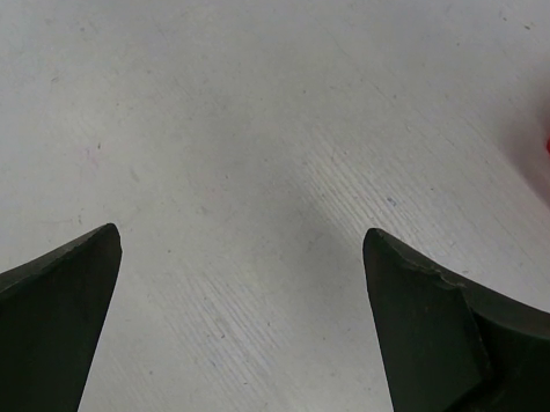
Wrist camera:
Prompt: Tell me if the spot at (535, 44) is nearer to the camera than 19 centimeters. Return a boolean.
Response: false

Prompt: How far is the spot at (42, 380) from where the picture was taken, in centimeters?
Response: 9.7 centimeters

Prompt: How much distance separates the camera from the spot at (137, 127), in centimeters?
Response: 33.2 centimeters

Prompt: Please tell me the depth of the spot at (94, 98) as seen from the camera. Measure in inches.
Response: 13.3 inches

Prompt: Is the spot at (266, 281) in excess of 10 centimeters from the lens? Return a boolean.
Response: true

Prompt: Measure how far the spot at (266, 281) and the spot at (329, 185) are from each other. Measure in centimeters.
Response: 7.8 centimeters

